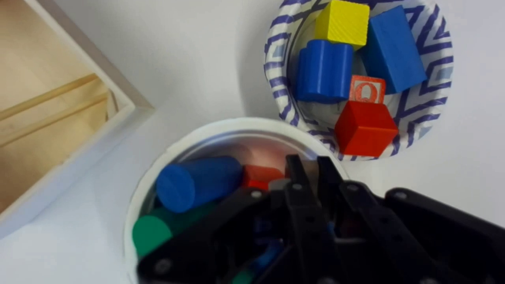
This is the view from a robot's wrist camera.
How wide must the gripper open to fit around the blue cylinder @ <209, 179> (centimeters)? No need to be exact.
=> about 3 centimeters
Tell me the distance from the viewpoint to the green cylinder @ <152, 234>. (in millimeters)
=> about 156 millimeters
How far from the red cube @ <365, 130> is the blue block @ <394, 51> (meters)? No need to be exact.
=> about 0.07 meters
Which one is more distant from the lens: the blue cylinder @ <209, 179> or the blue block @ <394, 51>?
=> the blue block
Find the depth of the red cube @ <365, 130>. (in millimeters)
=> about 196 millimeters
